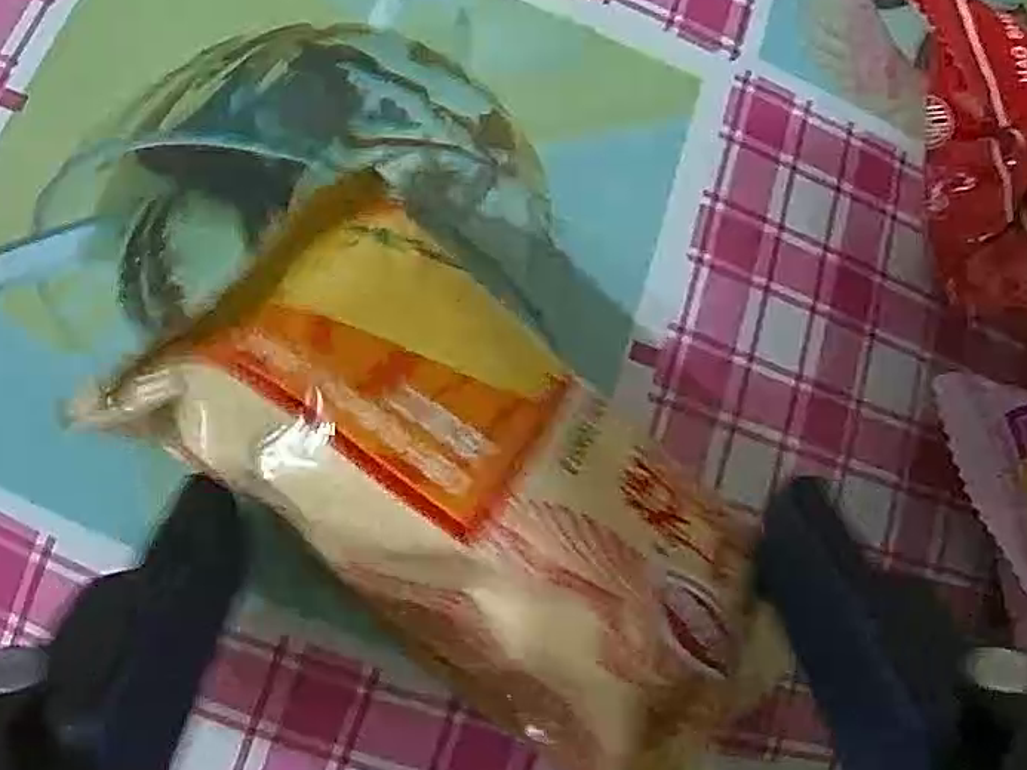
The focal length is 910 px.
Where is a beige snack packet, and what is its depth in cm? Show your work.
Location: (356, 384)
Opposite edges: (370, 608), (574, 376)
Size in the image = sqrt((574 - 370)^2 + (608 - 376)^2) = 309 px
Real size: about 3.8 cm
Depth = focal length * real size / size in the image = 910 * 3.8 / 309 = 11.2 cm
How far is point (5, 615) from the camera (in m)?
0.114
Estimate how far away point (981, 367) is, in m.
0.168
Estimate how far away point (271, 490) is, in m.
0.099
